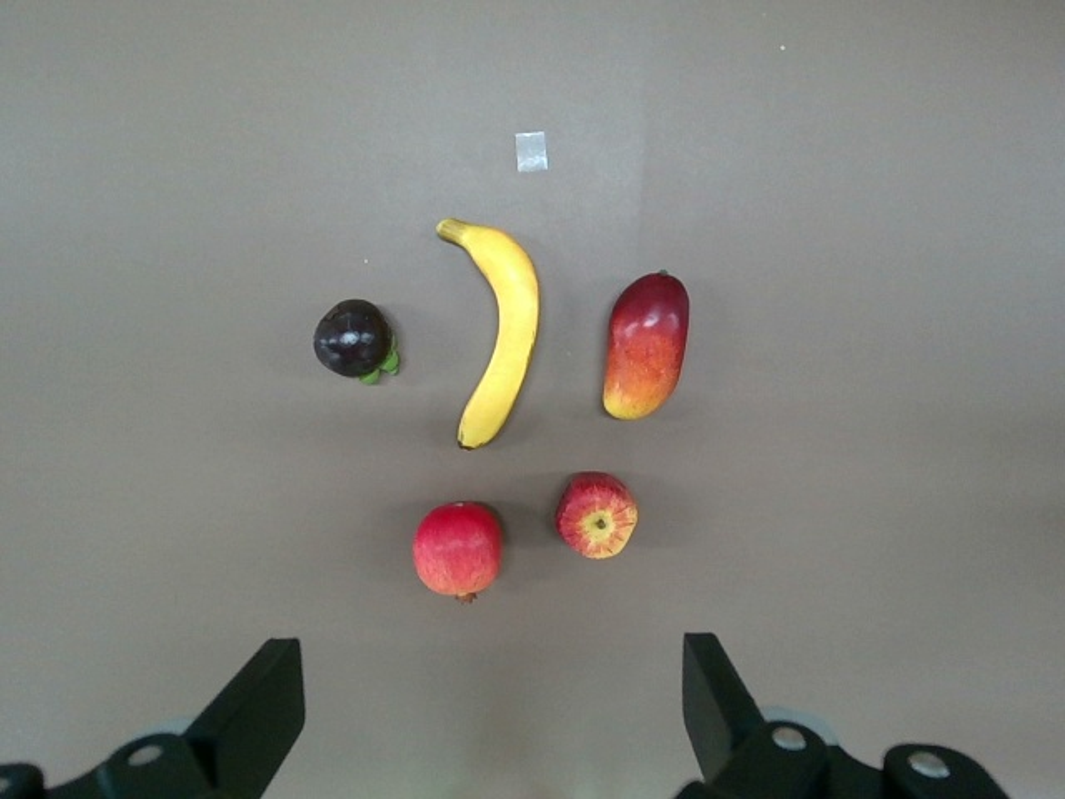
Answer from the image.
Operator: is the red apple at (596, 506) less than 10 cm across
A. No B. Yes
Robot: B. Yes
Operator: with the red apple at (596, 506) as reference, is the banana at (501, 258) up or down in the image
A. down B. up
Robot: B. up
